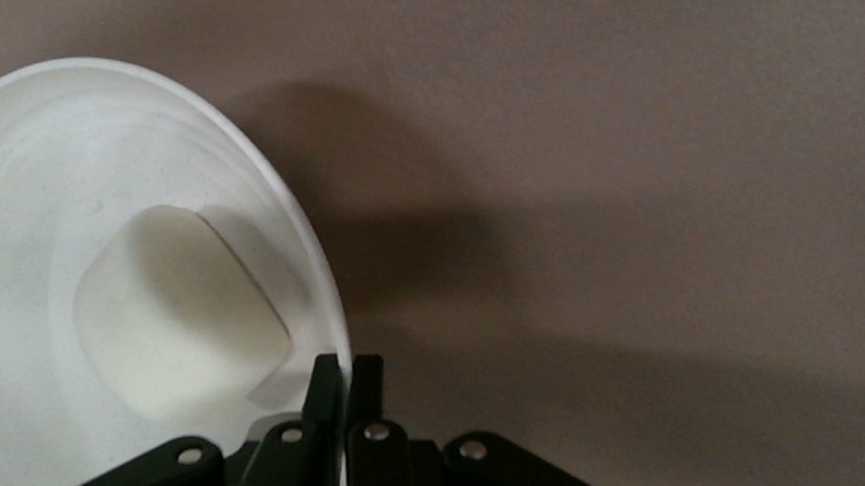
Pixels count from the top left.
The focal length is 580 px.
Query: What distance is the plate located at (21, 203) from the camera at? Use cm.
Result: 20.7 centimeters.
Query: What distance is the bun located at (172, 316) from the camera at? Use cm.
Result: 19.2 centimeters.
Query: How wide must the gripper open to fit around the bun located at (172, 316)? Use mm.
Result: 62 millimeters.
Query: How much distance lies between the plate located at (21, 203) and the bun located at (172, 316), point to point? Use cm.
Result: 7.2 centimeters.
